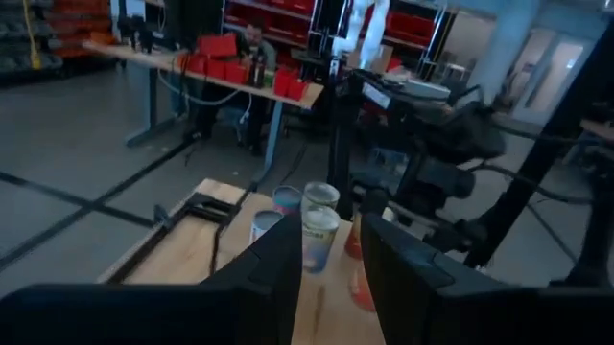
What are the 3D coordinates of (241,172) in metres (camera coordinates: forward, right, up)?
(2.722, -0.592, 0.027)

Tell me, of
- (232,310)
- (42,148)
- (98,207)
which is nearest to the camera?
(232,310)

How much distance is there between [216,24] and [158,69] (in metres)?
0.635

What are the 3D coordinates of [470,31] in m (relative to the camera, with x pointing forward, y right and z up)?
(4.566, 2.396, 2.137)

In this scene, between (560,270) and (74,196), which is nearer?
(74,196)

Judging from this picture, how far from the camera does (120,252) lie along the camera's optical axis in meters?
1.704

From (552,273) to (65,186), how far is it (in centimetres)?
362.2

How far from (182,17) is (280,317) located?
2.706 m

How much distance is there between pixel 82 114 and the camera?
2993 mm

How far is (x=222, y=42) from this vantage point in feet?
7.434

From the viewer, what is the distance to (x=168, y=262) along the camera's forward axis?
67.3 cm

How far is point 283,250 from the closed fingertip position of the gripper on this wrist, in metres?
0.039

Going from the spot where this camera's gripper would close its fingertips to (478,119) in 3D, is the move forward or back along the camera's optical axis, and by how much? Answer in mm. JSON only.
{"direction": "forward", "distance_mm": 294}

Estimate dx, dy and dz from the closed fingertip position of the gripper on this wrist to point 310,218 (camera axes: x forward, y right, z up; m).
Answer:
(0.398, -0.008, -0.052)

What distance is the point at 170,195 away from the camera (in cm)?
224.8

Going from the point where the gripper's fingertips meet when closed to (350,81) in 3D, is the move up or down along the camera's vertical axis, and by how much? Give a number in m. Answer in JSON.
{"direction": "up", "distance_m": 0.212}

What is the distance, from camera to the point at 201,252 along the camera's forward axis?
0.719 metres

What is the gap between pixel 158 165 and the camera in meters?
2.536

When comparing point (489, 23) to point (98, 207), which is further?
point (489, 23)

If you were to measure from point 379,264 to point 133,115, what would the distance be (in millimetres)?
3686

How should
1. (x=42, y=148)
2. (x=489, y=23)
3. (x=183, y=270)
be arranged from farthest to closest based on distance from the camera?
1. (x=489, y=23)
2. (x=42, y=148)
3. (x=183, y=270)

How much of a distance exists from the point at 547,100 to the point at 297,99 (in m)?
4.834

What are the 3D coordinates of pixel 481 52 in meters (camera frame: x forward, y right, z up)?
(4.695, 2.624, 1.875)

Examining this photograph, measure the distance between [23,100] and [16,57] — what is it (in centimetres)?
64.5

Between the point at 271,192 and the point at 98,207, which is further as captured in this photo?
the point at 271,192

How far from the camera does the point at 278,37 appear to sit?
4001 millimetres

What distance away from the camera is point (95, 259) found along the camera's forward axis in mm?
1634
